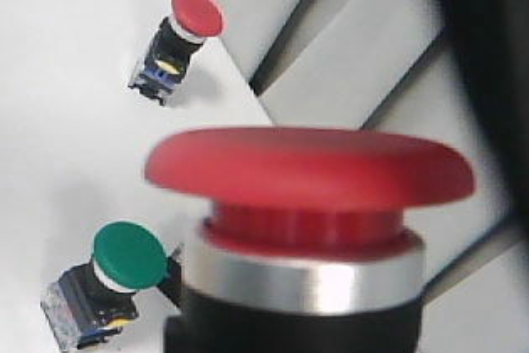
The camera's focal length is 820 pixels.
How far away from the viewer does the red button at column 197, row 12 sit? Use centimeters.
Roughly 55.7 centimeters.

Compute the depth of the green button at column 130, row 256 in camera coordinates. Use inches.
Estimated at 16.1 inches.

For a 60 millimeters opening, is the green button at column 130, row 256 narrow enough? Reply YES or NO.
YES

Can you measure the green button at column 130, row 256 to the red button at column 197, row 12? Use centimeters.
About 22.0 centimeters, straight-line.

